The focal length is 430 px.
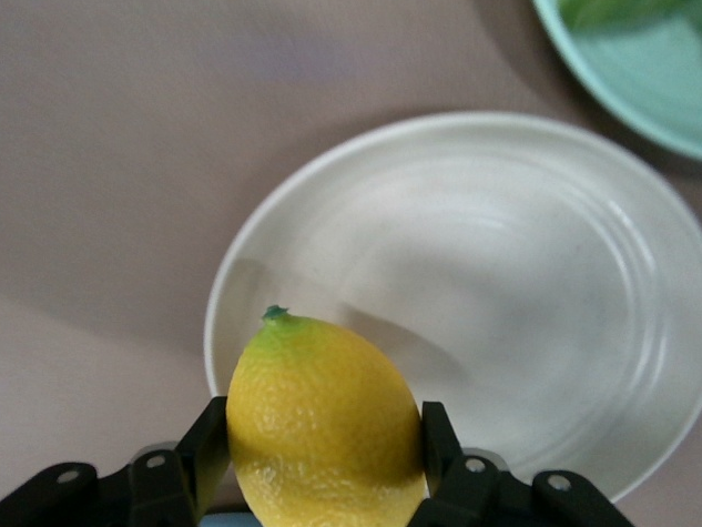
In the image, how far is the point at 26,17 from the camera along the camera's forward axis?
0.15m

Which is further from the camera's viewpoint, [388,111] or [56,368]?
[56,368]

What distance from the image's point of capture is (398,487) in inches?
4.72

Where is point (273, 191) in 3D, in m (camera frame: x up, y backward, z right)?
(0.028, -0.166, -0.030)

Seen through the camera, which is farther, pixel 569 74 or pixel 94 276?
pixel 94 276

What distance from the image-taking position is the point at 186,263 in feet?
0.58

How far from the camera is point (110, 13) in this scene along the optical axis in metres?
0.15

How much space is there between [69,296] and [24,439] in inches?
3.61

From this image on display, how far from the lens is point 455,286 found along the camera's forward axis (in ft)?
0.55

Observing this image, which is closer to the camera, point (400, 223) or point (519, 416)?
point (400, 223)

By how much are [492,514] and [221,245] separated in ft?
0.43

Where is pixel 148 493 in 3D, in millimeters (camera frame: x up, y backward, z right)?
(-53, -99, -47)

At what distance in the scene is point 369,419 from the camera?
0.394ft

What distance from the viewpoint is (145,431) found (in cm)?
21.2

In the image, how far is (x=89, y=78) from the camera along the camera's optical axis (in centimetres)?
15.5

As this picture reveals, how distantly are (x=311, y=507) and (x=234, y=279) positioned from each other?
0.08 m

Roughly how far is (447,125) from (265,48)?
6.8cm

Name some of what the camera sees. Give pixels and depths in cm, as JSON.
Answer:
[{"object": "small oval bright yellow lemon", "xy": [324, 425], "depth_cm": 11.6}]
